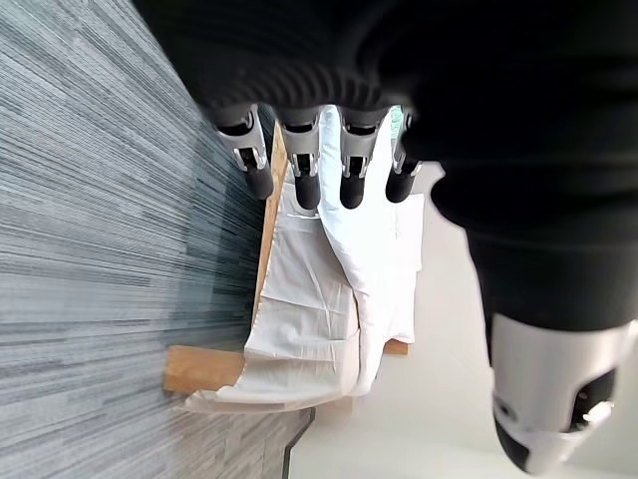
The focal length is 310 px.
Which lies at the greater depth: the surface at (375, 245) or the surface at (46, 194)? surface at (375, 245)
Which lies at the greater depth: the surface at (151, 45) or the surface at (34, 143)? surface at (151, 45)
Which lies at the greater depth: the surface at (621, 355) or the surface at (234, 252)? surface at (234, 252)
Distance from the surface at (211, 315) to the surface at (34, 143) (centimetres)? 63.3
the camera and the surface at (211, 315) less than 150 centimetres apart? yes
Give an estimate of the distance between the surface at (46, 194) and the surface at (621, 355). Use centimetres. 78.6
